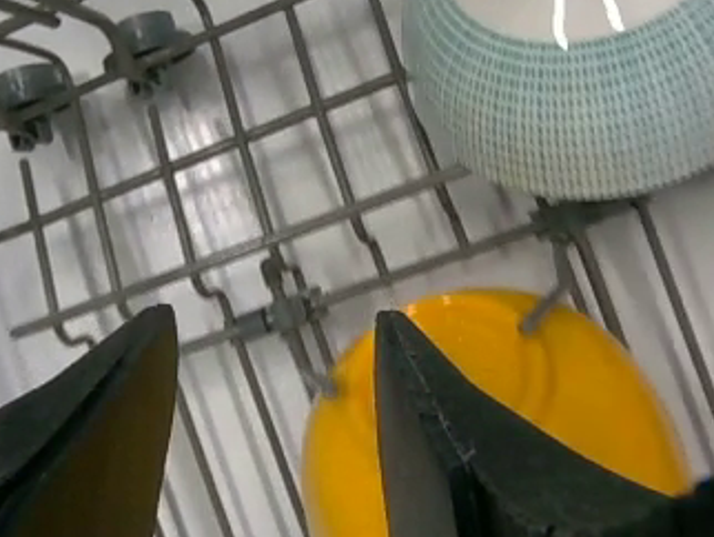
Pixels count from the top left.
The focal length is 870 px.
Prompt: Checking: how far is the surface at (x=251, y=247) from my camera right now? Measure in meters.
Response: About 0.321 m

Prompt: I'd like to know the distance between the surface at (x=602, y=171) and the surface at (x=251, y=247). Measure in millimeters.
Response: About 141 mm

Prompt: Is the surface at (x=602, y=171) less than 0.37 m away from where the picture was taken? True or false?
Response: True

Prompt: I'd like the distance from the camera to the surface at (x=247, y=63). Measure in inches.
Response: About 13.1 in

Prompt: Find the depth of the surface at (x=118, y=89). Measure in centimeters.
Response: About 33.6 cm

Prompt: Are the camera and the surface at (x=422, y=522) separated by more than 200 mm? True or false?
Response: False

